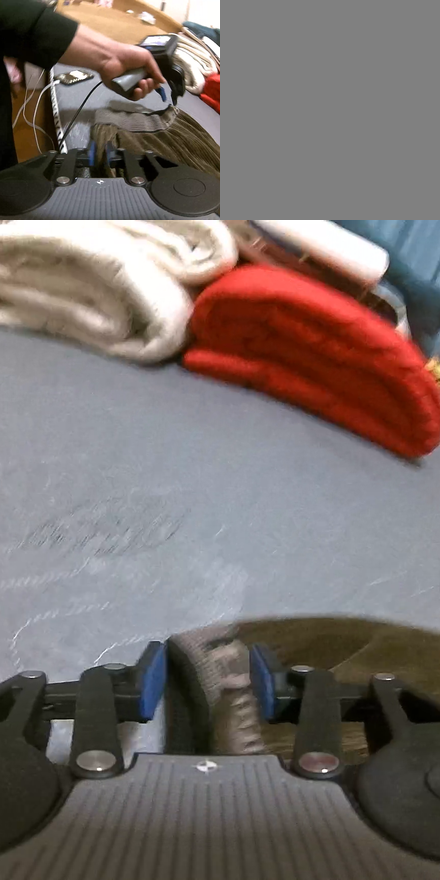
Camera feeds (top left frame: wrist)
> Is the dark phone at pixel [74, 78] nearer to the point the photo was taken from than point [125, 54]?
no
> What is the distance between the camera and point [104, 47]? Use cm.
Close to 17.6 centimeters.
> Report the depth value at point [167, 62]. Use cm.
I'd say 21.8 centimeters.
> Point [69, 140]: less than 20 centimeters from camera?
no
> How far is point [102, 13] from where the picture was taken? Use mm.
772 millimeters, roughly.
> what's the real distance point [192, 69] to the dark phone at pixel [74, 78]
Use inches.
34.6 inches
